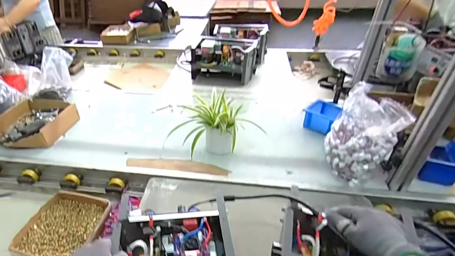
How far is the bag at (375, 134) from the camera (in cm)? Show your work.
Edges: (389, 98), (337, 176)
Actual size: about 25.9 cm
Apparent size = sqrt((389 - 337)^2 + (176 - 98)^2) = 94 px
Focal length: about 280 px
Depth = focal length * actual size / apparent size = 280 * 25.9 / 94 = 77.1 cm
